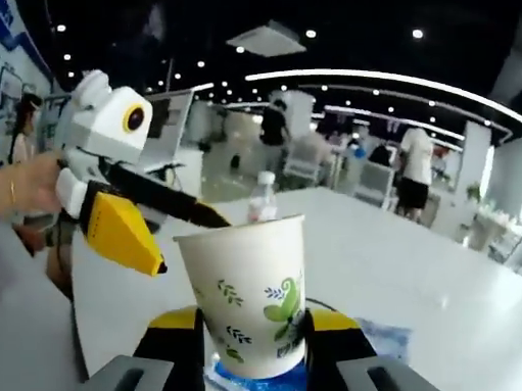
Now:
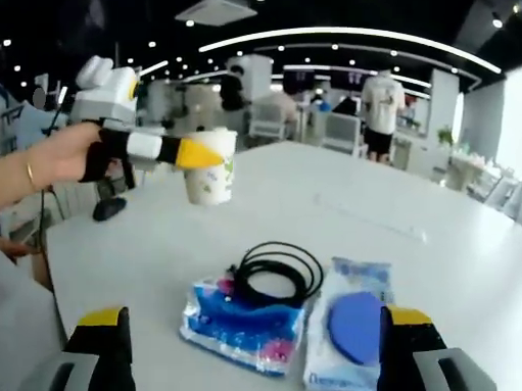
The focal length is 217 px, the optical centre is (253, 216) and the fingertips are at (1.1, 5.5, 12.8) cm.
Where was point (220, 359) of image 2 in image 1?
out of view
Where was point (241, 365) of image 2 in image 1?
out of view
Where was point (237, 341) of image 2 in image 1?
[260, 389]
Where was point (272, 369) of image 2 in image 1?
out of view
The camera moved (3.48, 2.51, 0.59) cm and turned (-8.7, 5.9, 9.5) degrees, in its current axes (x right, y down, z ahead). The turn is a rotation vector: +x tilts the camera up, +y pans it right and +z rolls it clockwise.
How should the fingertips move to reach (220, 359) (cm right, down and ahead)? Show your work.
Match in image 1: out of view, so can't triangulate
Depth: about 19.4 cm
Right of the camera: about -3.6 cm
Down from the camera: about 15.4 cm
Offset = (right, down, depth) - fingertips = (-3.6, 15.4, 19.4) - (1.1, 5.5, 12.8) = (-4.7, 9.9, 6.6) cm
Would closing now pinch that exact spot? no
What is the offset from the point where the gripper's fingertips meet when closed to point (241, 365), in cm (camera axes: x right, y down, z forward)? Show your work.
Match in image 1: out of view, so can't triangulate
Depth: about 18.9 cm
Right of the camera: about -1.2 cm
Down from the camera: about 15.8 cm
Offset = (right, down, depth) - fingertips = (-1.2, 15.8, 18.9) - (1.1, 5.5, 12.8) = (-2.3, 10.3, 6.1) cm
Would closing now pinch that exact spot? no
